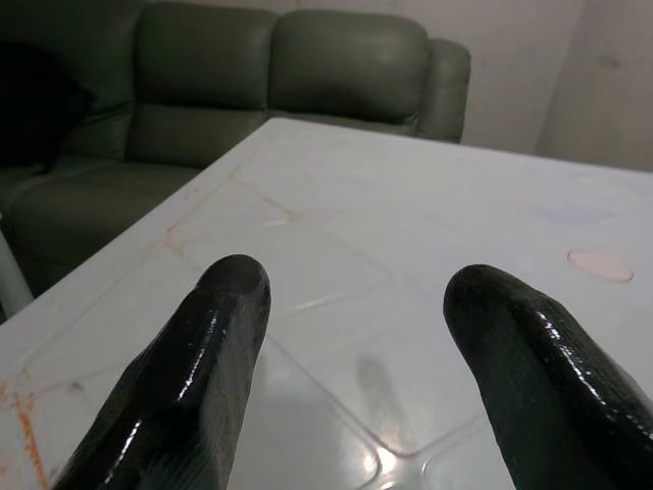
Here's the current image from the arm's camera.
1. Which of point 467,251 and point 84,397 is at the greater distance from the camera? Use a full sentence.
Of the two, point 467,251 and point 84,397, the farther is point 467,251.
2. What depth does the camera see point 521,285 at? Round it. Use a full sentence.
By my estimate, point 521,285 is 3 in from the camera.
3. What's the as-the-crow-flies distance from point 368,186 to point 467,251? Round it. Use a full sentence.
The straight-line distance between point 368,186 and point 467,251 is 5 in.
